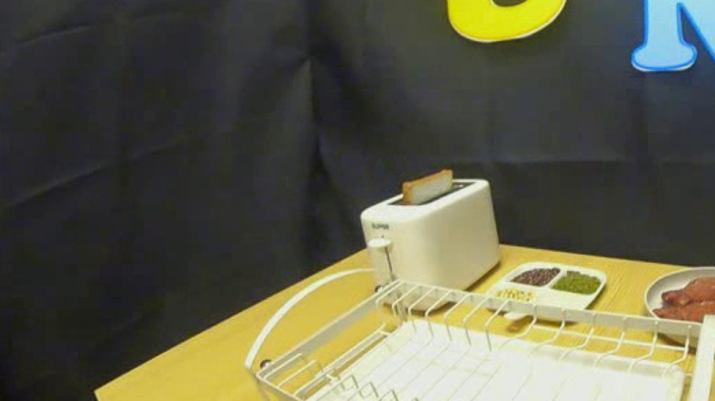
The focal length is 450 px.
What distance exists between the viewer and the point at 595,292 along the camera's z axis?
546 mm

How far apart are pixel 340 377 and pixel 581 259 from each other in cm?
49.3

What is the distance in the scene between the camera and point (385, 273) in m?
0.627

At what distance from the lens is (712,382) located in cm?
30.1

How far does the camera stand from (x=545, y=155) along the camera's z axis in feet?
2.447

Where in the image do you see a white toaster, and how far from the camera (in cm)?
(432, 234), 61.4 cm

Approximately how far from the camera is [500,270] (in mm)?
736

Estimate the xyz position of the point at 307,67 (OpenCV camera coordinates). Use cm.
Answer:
(-15.2, -36.7, 108.2)

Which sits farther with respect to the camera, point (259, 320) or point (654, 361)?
point (259, 320)

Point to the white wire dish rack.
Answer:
[492, 375]

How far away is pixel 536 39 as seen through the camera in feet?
2.341

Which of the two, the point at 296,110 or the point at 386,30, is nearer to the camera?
the point at 386,30

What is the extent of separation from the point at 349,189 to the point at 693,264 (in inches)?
30.51

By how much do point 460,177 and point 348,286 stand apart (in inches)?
13.17

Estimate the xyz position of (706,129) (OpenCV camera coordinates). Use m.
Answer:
(0.503, -0.143, 0.518)

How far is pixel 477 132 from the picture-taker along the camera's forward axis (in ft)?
2.760

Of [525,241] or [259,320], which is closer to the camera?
[259,320]

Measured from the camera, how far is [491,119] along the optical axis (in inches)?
32.06

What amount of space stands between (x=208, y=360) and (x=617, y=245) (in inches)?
28.25
